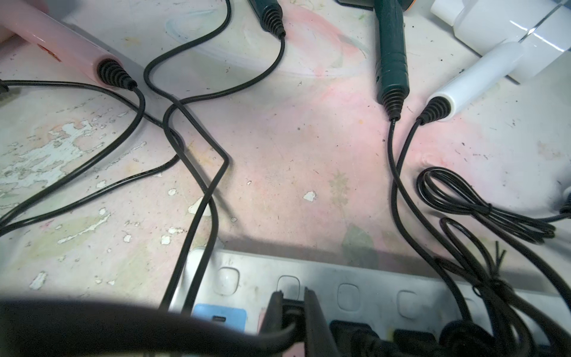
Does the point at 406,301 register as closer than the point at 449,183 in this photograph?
Yes

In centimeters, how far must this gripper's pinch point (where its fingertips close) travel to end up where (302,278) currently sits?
4.6

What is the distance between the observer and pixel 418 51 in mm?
287

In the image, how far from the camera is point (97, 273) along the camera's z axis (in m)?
0.157

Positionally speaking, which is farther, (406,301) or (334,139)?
(334,139)

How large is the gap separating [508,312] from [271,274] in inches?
5.16

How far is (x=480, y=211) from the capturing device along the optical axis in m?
0.185

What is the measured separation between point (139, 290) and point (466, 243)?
286 mm

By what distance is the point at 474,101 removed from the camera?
10.15 inches

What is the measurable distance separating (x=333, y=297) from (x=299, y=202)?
80 mm

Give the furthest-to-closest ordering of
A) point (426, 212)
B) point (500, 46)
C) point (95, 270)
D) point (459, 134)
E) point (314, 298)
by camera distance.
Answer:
point (500, 46) → point (459, 134) → point (426, 212) → point (95, 270) → point (314, 298)

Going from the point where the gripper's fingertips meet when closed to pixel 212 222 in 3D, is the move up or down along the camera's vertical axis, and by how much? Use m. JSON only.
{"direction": "up", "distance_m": 0.020}

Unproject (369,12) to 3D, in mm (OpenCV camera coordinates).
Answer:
(129, -250, 313)

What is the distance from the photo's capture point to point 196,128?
20.4 cm

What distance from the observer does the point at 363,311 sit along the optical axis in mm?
133

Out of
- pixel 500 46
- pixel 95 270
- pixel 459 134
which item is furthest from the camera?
pixel 500 46

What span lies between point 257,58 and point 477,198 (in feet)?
0.923

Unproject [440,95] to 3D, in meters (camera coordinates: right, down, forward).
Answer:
(0.169, -0.090, 0.220)

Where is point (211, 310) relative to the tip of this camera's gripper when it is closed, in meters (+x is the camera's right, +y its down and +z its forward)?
(-0.049, 0.025, 0.033)

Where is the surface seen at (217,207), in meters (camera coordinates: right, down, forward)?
(-0.063, 0.020, 0.183)

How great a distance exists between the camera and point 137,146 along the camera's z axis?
0.651ft

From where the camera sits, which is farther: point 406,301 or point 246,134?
point 246,134

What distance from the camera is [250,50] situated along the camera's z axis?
26.2 cm

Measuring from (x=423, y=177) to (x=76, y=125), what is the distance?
0.351 m

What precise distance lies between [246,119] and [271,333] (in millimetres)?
195

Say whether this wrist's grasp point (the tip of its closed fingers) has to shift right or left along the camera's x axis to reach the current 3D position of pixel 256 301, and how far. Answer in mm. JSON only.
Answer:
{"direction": "left", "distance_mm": 21}

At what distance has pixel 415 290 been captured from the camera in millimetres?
139
